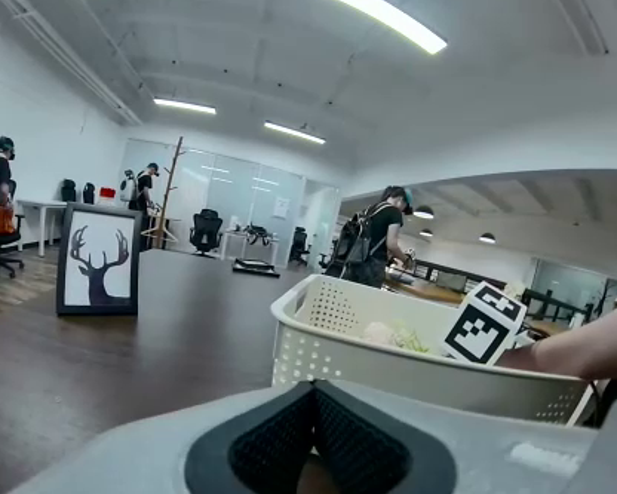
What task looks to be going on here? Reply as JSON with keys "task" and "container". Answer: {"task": "handling items at a basket, possibly loading or unloading it", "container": "cream perforated plastic basket"}
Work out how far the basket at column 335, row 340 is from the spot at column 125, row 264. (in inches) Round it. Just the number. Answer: 17
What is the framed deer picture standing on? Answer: the dark tabletop
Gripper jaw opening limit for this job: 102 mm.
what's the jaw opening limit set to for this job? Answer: The jaw opening limit is set to 102 mm.
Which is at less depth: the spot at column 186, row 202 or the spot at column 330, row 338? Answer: spot at column 330, row 338
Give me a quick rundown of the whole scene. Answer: It's an open office-type room with white walls, strip lights, glass partitions and black office chairs. In the foreground there's a dark tabletop with a framed deer picture and a cream perforated basket, with gripper jaws at the bottom edge. A few people are standing in the background, and someone's arm reaches in from the right.
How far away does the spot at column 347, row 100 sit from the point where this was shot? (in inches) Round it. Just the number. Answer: 154
